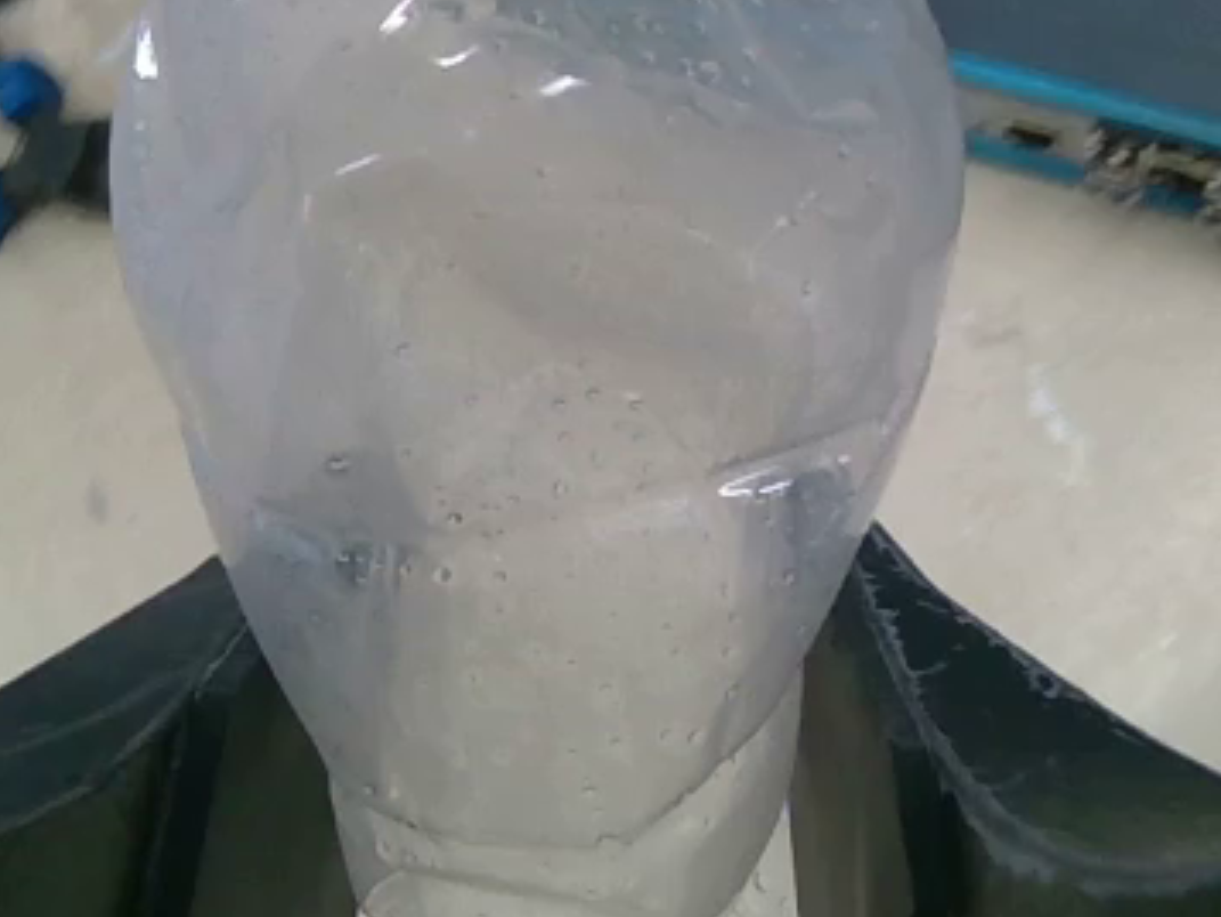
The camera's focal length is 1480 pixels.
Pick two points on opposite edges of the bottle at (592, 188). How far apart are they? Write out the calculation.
Real size ~ 5.4 cm
Edges: (145, 324), (947, 81)
Size in pixels = sqrt((947 - 145)**2 + (324 - 81)**2) = 838 px
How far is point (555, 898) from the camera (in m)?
0.103
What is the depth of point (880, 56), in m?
0.093
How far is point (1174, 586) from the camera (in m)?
0.329
